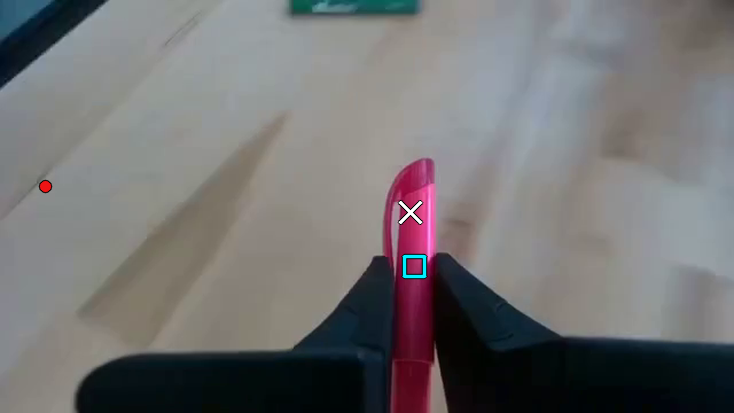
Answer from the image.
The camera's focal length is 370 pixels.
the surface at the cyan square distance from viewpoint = 3.7 inches.
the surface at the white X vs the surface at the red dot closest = The surface at the white X.
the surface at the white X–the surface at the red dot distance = 6.0 inches.
